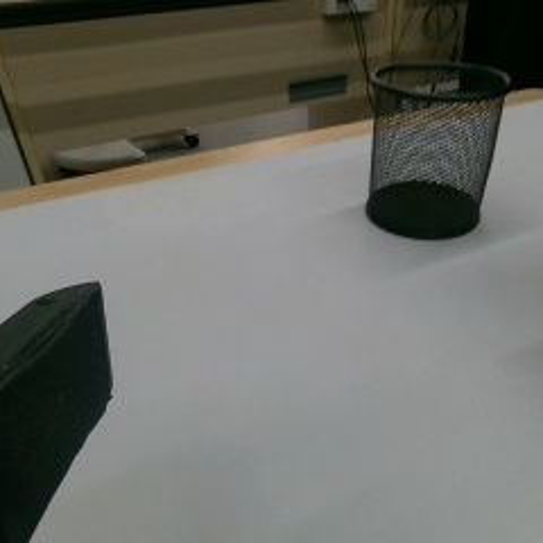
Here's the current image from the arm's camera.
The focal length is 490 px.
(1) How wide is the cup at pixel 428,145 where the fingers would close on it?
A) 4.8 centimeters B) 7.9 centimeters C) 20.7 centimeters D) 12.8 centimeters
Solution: B
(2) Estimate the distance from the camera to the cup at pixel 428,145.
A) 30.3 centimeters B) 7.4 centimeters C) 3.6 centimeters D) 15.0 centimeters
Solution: A
